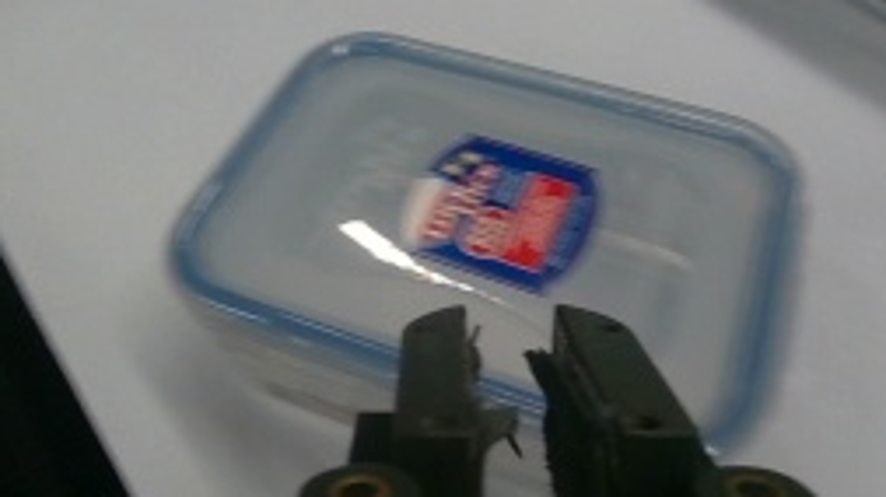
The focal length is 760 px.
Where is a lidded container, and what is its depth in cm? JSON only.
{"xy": [488, 232], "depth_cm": 16.0}
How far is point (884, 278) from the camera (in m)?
0.219
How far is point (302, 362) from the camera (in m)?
0.158
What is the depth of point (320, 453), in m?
0.193
